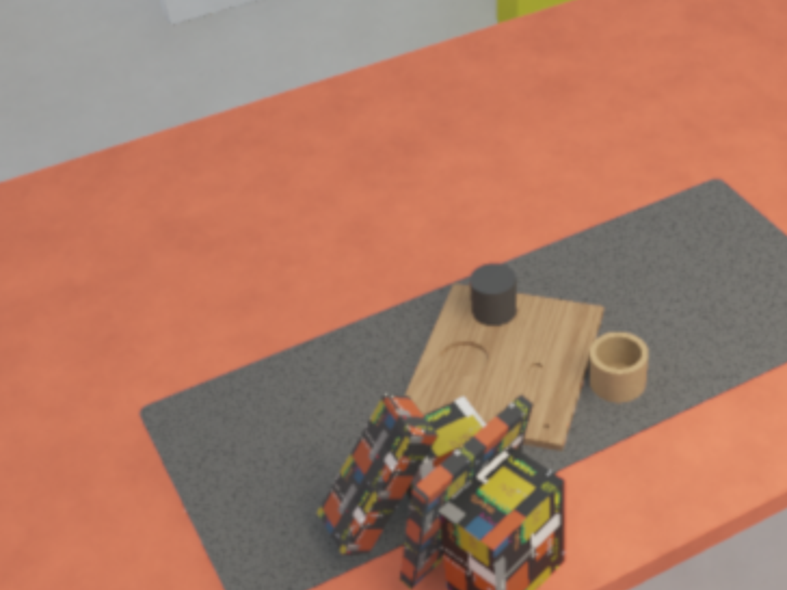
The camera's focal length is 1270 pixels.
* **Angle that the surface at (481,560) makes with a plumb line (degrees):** 0°
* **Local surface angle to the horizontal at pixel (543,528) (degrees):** 90°
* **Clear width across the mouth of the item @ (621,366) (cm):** 3.9 centimetres
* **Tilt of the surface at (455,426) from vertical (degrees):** 90°
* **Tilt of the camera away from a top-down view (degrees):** 48°
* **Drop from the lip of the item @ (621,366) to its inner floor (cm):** 3.3 centimetres
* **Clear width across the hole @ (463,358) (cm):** 4.4 centimetres
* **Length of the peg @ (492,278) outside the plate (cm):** 4.0 centimetres
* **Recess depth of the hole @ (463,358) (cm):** 0.6 centimetres
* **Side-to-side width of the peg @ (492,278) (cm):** 4.2 centimetres
